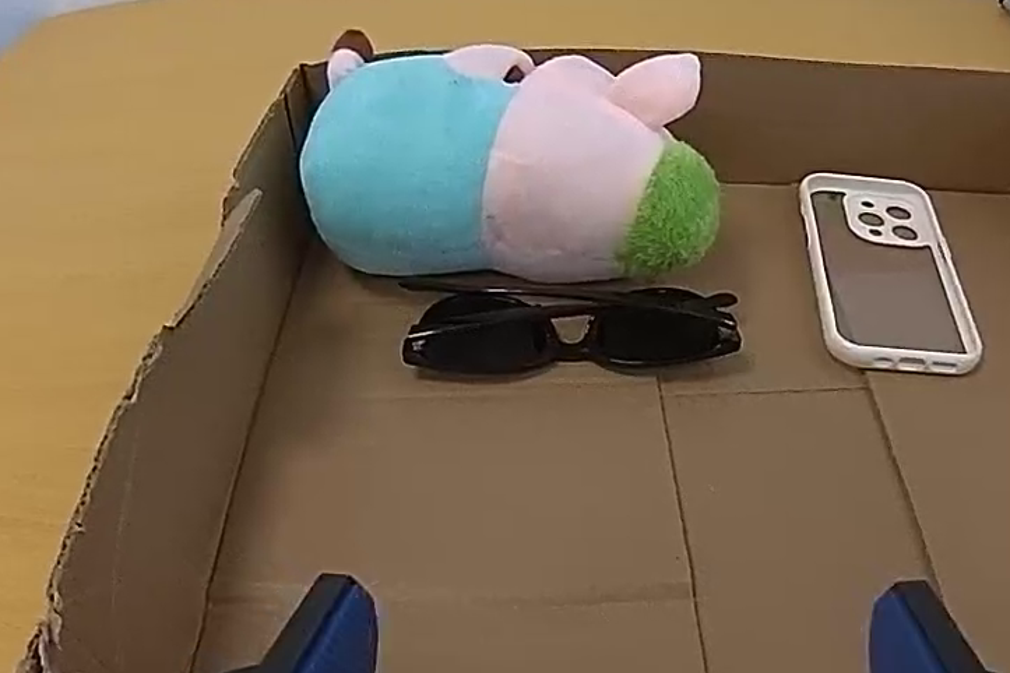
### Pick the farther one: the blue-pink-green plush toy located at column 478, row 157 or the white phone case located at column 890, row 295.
the white phone case

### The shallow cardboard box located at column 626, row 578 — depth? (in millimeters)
287 mm

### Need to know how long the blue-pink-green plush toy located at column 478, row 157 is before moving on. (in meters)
0.176 m

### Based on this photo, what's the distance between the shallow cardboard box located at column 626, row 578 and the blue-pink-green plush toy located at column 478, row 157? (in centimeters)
17.9 cm

